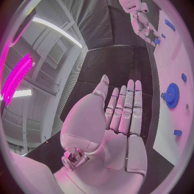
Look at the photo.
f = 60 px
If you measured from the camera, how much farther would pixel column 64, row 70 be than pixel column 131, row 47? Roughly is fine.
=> 834 mm farther.
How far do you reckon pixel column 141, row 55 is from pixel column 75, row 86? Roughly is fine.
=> I get 1354 mm.
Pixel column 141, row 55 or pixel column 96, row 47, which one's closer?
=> Pretty sure it's pixel column 141, row 55.
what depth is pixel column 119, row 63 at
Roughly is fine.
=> That's 797 mm.
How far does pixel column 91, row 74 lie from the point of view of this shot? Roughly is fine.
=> Looks like 1001 mm.
